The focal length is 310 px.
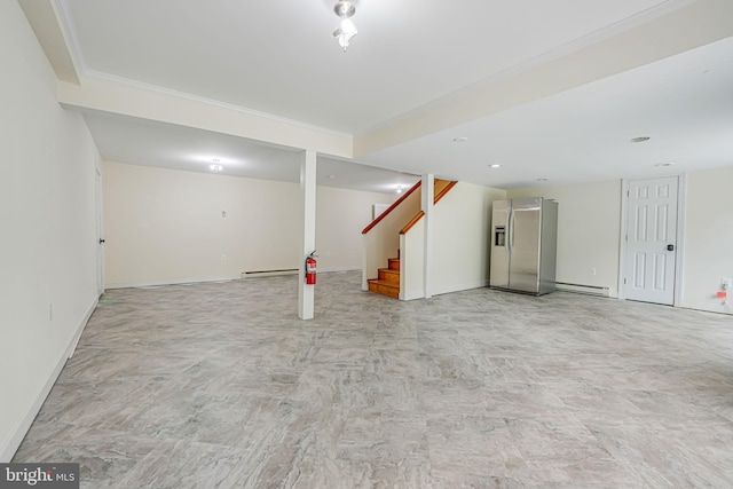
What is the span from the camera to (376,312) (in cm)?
461

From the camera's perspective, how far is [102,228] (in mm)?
5633

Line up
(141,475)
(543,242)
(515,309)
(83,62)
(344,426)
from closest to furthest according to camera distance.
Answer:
(141,475), (344,426), (83,62), (515,309), (543,242)

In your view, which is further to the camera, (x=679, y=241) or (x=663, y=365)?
(x=679, y=241)

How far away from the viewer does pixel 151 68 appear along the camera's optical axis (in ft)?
8.64

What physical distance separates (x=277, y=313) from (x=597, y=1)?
14.6ft

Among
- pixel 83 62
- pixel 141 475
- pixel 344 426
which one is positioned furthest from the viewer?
pixel 83 62

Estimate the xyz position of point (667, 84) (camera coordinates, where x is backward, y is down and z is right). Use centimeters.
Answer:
(-219, -113, 212)

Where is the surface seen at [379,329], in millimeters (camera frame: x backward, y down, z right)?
(-3787, 1037, 161)

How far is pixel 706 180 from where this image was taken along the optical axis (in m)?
4.89

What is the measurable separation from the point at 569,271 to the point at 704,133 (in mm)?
3718

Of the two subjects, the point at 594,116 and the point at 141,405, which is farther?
the point at 594,116

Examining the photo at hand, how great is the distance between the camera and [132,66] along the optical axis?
2621mm

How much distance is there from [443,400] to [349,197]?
747cm

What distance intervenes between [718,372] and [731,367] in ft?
0.88

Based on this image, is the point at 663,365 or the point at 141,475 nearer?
the point at 141,475

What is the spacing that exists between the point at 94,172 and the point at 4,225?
12.2 ft

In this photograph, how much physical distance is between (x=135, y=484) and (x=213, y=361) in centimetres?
143

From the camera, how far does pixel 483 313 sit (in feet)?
15.2

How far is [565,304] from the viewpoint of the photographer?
208 inches

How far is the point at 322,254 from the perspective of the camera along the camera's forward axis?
8.68 meters

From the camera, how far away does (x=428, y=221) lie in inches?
219

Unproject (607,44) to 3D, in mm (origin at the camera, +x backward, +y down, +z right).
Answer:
(-2102, -1360, 1636)
